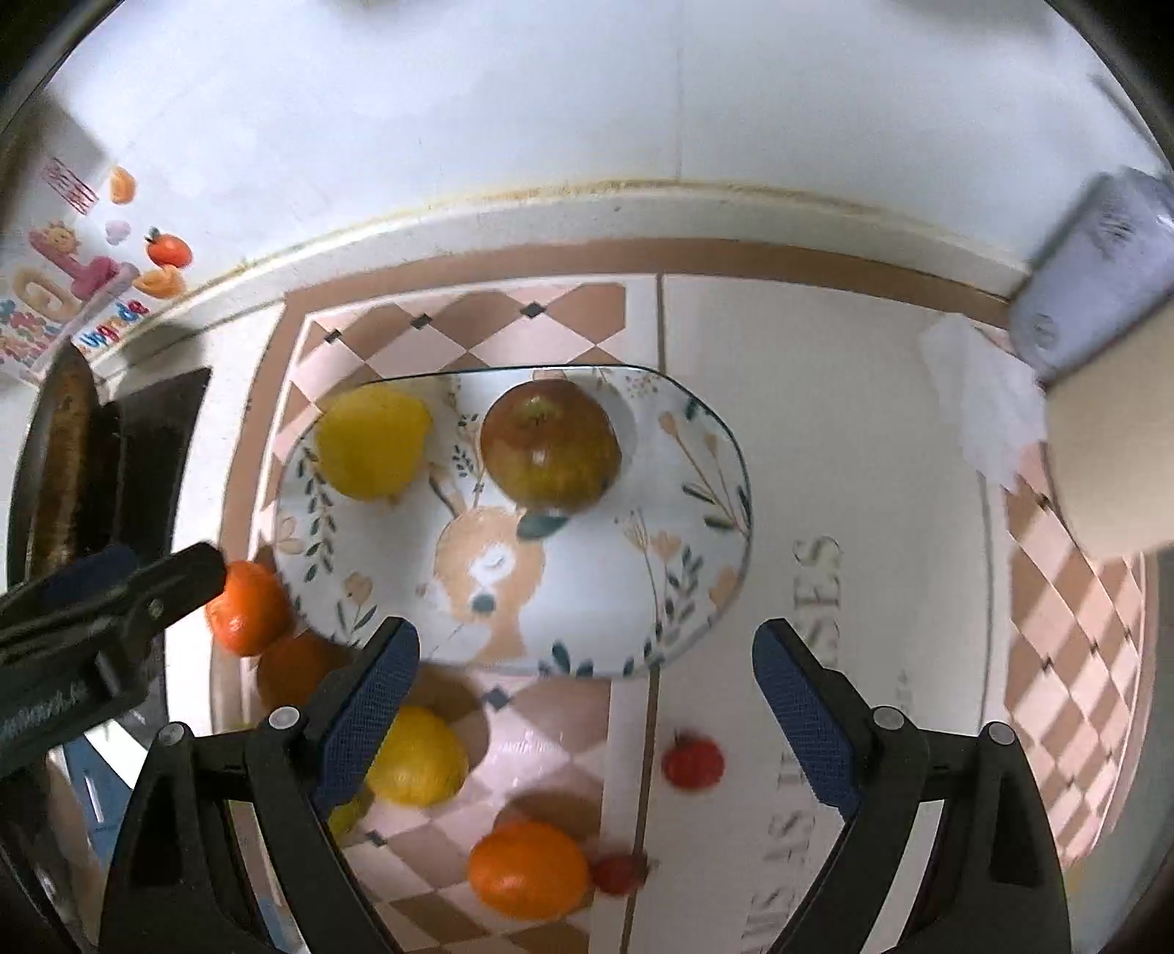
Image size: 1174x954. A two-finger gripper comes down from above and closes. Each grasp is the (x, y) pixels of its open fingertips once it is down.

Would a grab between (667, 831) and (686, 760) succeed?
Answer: No

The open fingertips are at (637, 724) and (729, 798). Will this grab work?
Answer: Yes

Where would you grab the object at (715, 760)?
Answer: [[641, 773], [739, 742]]

